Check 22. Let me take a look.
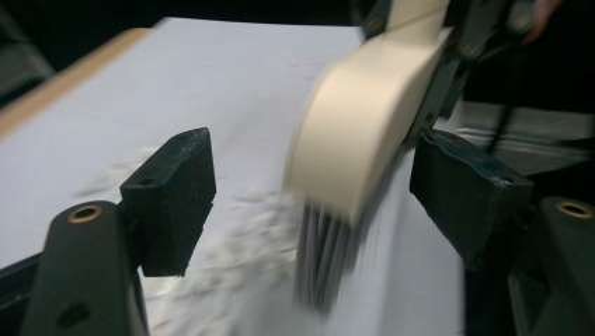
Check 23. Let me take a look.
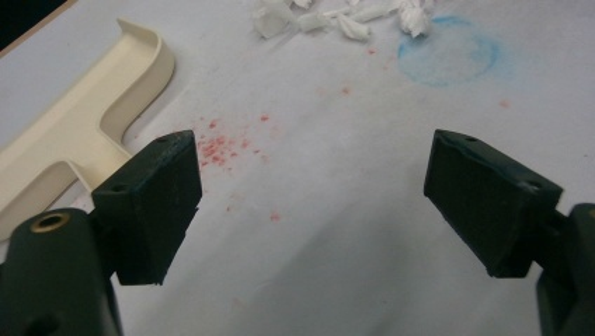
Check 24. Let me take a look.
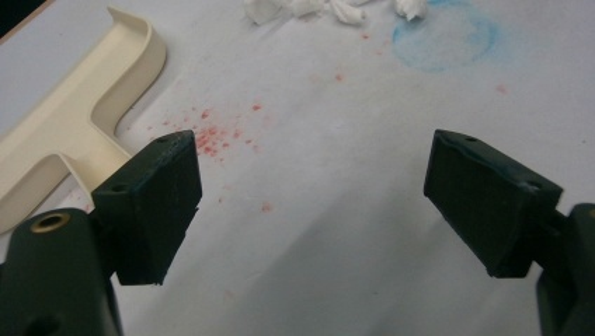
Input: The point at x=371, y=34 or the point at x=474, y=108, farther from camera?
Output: The point at x=371, y=34.
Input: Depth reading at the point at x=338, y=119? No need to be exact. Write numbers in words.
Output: One hundred forty-three millimetres.
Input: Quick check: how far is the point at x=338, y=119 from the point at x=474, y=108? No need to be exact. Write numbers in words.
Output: Fifty-seven millimetres.
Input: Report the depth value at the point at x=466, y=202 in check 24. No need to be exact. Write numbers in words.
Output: Eighty-one millimetres.
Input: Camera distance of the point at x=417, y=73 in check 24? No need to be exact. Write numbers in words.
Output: One hundred forty-one millimetres.
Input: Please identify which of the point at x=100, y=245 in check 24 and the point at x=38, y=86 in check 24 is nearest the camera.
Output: The point at x=100, y=245 in check 24.
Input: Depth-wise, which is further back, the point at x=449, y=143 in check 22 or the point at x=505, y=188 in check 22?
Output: The point at x=449, y=143 in check 22.
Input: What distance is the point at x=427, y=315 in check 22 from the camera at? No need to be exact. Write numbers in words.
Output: One hundred ninety-one millimetres.
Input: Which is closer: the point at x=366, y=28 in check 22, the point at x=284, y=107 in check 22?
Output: The point at x=366, y=28 in check 22.
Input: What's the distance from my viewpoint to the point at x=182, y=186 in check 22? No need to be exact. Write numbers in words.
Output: Eighty-three millimetres.
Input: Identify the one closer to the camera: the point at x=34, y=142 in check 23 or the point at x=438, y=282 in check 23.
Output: The point at x=438, y=282 in check 23.
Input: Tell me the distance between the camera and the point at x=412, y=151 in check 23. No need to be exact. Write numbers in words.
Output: One hundred thirty-two millimetres.
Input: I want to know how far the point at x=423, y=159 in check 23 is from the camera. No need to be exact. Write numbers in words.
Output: One hundred twenty-nine millimetres.
